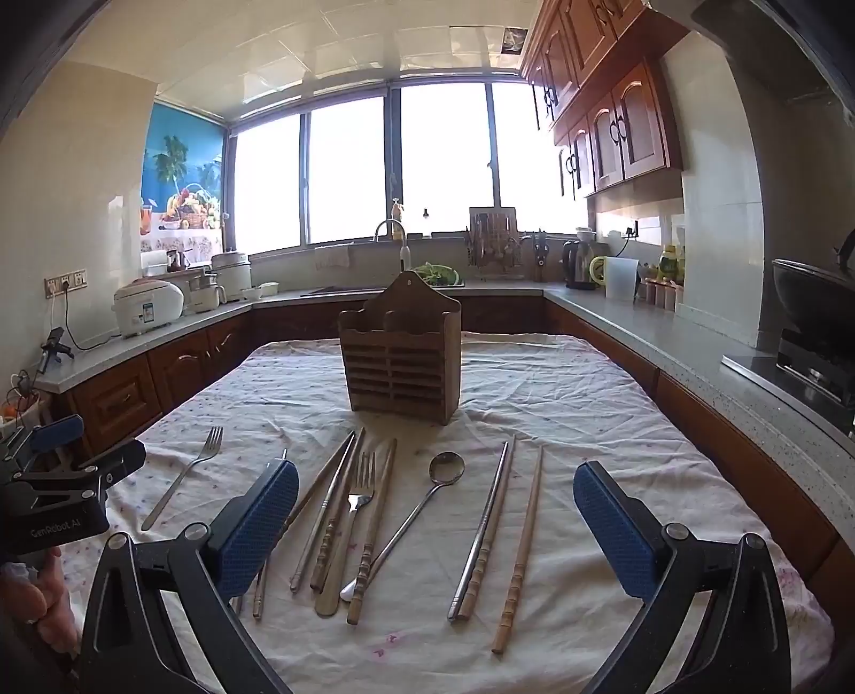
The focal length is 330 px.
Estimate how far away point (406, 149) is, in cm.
185.9
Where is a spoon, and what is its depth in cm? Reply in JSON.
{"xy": [428, 497], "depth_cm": 28.1}
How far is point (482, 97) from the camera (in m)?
1.681
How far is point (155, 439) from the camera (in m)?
0.352
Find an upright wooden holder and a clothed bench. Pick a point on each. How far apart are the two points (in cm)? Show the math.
Upright wooden holder: pixel (399, 355), depth ≈ 40.1 cm
Clothed bench: pixel (561, 406), depth ≈ 43.1 cm
Difference in the image plane ≈ 22.9 cm
Depth difference = 43.1 - 40.1 = 3.0 cm
Total distance = √(difference in the image plane² + depth difference²) = √(22.9² + 3.0²) = 23.1 cm
